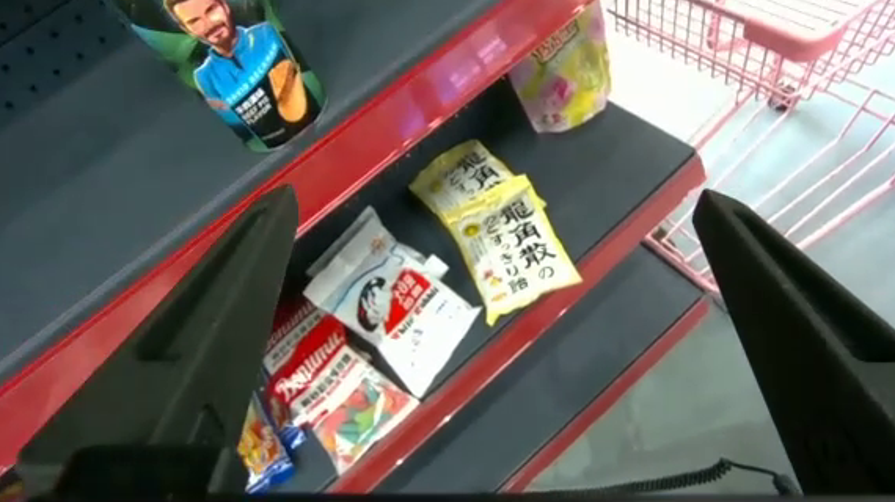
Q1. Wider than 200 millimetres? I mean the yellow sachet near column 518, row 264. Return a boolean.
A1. false

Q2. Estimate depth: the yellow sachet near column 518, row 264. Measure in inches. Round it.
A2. about 27 inches

